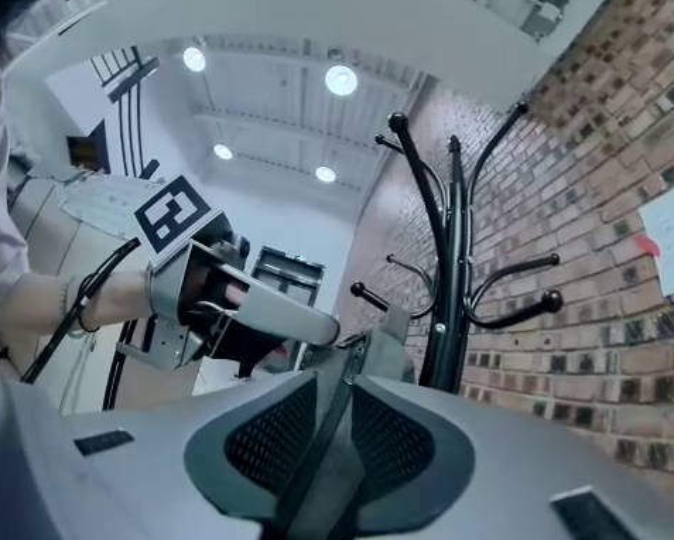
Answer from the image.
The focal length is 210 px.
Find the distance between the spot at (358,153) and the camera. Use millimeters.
Approximately 4914 mm.
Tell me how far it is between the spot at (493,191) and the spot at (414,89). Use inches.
Close to 143.3 in.
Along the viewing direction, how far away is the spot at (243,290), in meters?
It's about 0.150 m away.
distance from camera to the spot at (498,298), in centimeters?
Roughly 67.3 cm from the viewpoint.
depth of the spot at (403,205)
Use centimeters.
Its depth is about 223.0 cm.
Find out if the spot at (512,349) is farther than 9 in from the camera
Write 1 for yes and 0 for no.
1
